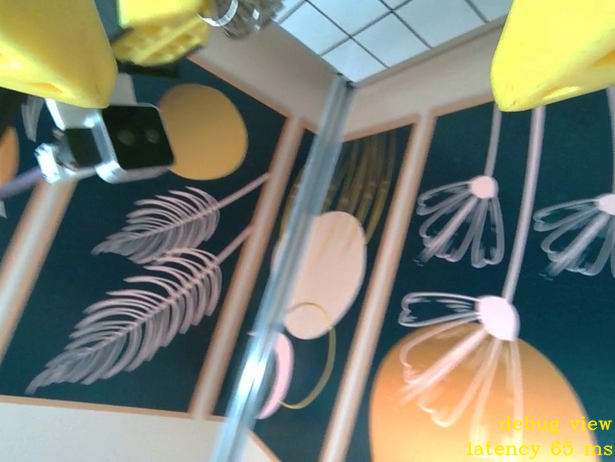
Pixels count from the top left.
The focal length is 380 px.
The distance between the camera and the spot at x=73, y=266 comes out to 60 centimeters.
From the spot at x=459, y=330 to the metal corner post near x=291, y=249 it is 41 centimeters.
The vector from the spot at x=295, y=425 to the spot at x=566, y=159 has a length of 55 centimeters.
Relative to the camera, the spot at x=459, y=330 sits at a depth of 46 centimeters.
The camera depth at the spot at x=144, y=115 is 24 centimeters.
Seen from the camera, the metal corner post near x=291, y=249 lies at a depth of 79 centimeters.
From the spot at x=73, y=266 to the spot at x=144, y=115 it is 47 centimeters.
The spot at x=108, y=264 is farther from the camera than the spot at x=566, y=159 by 20 centimeters.
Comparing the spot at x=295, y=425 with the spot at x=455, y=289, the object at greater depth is the spot at x=295, y=425.
